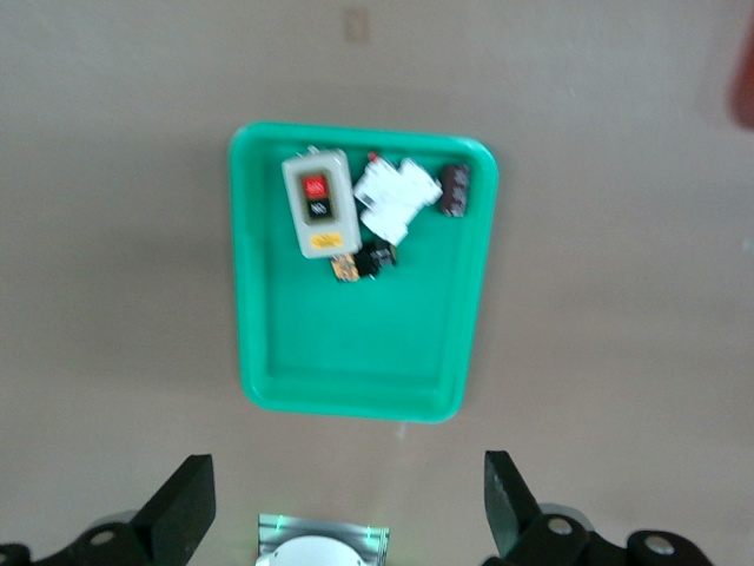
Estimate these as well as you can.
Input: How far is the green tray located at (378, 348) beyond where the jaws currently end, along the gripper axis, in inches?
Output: 15.1 in forward.
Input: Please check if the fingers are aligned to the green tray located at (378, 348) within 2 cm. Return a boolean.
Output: false
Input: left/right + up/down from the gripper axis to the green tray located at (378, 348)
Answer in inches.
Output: 0.3 in right; 1.7 in down.
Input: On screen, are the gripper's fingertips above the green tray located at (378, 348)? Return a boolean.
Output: False.
